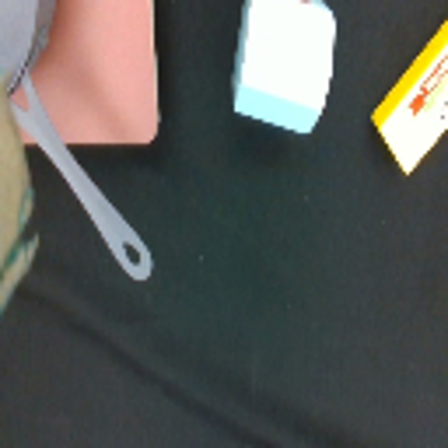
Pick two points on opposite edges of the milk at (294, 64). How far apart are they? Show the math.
Real span ≈ 5.4 cm
Edge pixels: (235, 59), (329, 68)
Apparent span = sqrt((329 - 235)^2 + (68 - 59)^2) = 94 px
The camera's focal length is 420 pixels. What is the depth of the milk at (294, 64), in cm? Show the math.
Depth = focal length * real span / apparent span = 420 * 5.4 / 94 = 24.1 cm
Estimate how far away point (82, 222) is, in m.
0.335
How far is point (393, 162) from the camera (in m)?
0.329
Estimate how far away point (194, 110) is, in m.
0.313
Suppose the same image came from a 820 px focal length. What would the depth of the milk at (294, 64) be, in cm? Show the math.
Depth = focal length * real span / apparent span = 820 * 5.4 / 94 = 47.1 cm
